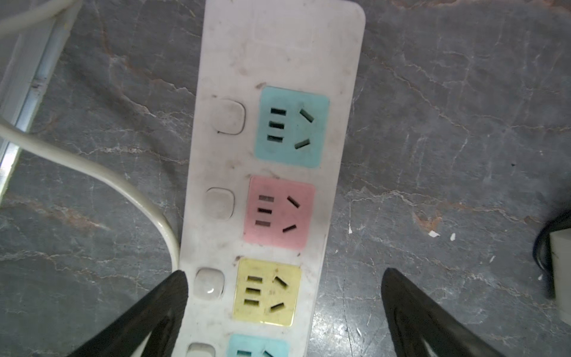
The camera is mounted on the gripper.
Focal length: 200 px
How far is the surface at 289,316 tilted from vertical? about 90°
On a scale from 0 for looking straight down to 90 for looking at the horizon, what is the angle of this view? about 8°
